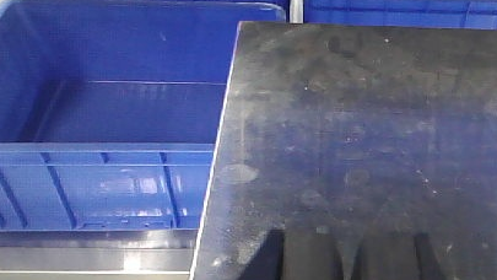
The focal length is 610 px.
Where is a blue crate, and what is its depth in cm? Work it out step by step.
Location: (86, 101)
Opposite edges: (113, 228), (118, 1)
Size in pixels = √((118 - 113)² + (228 - 1)²) = 227 px
Real size ≈ 34.2 cm
Depth = focal length · real size / size in pixels = 610 · 34.2 / 227 = 91.9 cm
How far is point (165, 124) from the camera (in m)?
0.947
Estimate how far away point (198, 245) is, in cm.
34.6
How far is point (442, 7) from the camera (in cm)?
85.7
